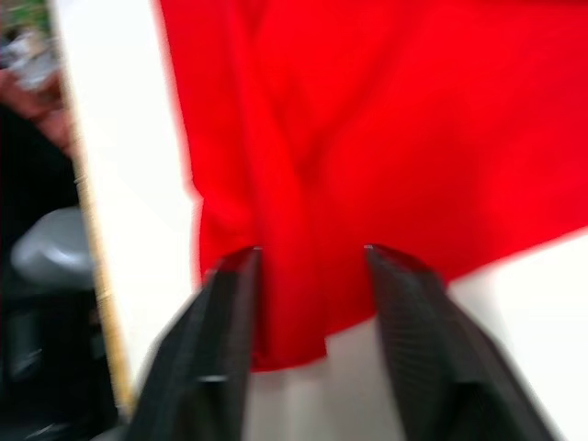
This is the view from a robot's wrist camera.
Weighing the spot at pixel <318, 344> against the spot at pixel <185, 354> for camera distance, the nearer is the spot at pixel <185, 354>.
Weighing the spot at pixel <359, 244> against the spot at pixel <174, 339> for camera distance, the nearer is the spot at pixel <174, 339>.
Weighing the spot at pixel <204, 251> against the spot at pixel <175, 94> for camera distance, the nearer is the spot at pixel <204, 251>.
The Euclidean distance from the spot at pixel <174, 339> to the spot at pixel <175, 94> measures 5.0 in.
